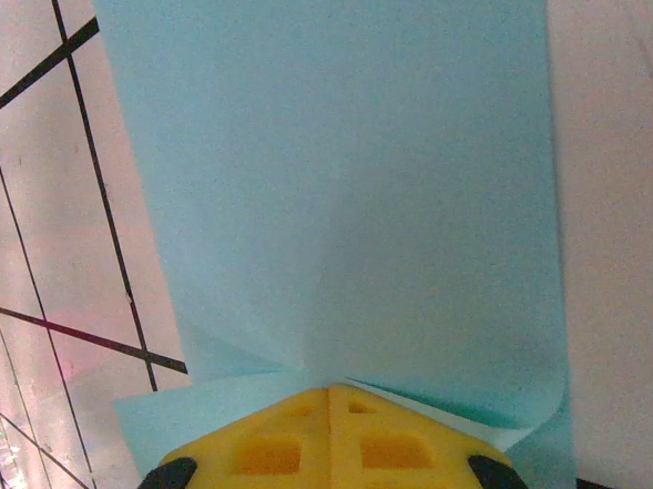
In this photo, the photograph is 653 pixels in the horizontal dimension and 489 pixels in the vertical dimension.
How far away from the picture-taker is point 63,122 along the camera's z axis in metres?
0.144

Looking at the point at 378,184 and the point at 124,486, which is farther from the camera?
the point at 124,486

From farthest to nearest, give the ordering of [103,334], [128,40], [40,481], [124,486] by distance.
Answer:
1. [40,481]
2. [124,486]
3. [103,334]
4. [128,40]

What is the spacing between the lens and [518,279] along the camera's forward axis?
0.206 ft

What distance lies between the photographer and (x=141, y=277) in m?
0.136

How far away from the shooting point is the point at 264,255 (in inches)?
3.79

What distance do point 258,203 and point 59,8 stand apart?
0.312ft

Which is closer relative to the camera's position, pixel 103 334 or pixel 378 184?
pixel 378 184

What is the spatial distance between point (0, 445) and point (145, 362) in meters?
0.369

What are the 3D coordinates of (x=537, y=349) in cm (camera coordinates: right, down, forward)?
(3.1, 1.5, 6.4)

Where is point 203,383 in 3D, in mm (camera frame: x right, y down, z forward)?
(-35, 40, 124)

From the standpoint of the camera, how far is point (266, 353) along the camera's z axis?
0.340 ft

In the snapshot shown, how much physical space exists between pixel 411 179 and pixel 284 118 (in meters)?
0.029

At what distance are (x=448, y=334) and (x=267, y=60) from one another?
0.194 feet

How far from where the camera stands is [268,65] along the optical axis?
8.2 centimetres

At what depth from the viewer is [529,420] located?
0.067 meters

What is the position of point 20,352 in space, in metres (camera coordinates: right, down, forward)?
(-0.186, 0.065, 0.259)

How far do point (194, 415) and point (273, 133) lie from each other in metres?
0.091

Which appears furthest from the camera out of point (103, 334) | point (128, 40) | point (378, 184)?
point (103, 334)

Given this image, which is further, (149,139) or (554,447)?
(149,139)

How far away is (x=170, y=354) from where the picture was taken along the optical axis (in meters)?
0.136

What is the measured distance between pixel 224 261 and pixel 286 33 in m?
0.053

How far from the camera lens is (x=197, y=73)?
0.096 m
